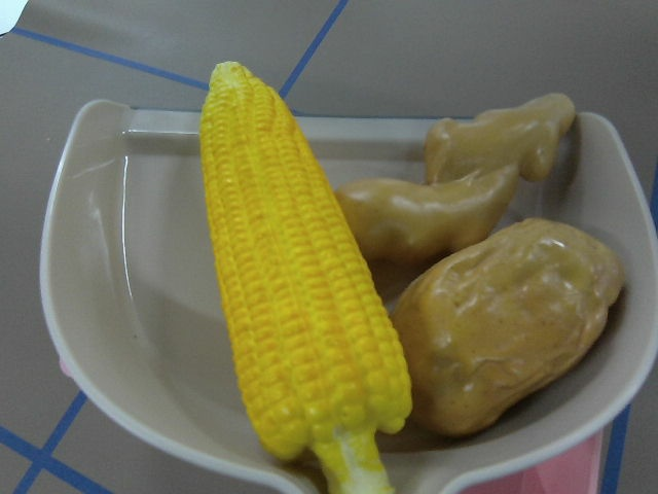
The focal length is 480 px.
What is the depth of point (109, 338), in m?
0.19
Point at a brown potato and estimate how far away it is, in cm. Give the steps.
Position in the image: (506, 313)
Edges: (456, 253), (547, 383)
Apparent size = sqrt((547 - 456)**2 + (383 - 253)**2) = 159 px
Physical size ~ 5.3 cm
Depth = focal length * physical size / apparent size = 480 * 5.3 / 159 = 16.0 cm
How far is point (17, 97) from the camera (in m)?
0.57
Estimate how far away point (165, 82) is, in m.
0.57
